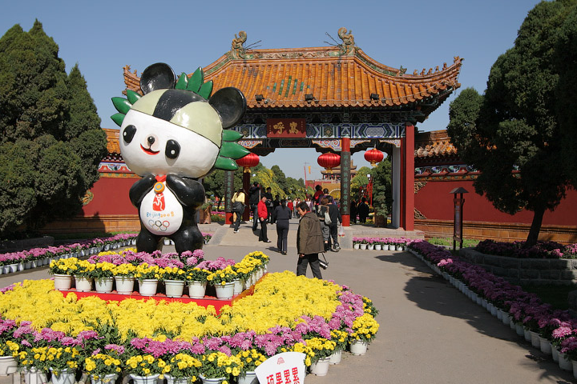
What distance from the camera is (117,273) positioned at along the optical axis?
6.37 m

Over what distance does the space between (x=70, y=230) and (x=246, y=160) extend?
722 cm

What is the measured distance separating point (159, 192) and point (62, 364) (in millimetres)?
2893

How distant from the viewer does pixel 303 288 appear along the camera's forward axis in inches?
288

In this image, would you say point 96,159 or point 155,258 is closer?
point 155,258

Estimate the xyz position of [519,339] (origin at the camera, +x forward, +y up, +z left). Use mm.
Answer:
(6433, -1745, -2725)

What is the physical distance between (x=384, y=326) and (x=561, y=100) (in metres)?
3.67

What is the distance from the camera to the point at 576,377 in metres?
5.05

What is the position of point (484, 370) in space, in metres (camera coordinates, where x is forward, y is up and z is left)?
(5.27, -1.73, -1.89)

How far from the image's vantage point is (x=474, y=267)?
32.7 feet

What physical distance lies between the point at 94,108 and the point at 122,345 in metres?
11.2

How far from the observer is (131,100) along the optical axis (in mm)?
7781

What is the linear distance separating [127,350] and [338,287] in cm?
395

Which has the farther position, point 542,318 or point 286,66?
point 286,66

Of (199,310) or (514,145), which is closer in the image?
(199,310)

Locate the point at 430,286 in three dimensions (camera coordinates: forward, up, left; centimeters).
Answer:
(998, -174, -262)

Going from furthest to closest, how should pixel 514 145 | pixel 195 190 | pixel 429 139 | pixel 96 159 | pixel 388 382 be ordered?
pixel 429 139
pixel 96 159
pixel 514 145
pixel 195 190
pixel 388 382

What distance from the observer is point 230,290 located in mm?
6261

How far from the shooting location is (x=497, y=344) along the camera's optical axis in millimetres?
6204

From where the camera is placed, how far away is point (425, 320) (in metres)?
7.26

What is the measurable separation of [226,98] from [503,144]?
18.0 ft

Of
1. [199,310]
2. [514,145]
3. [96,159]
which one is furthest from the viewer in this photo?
[96,159]

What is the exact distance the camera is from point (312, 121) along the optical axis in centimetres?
1851
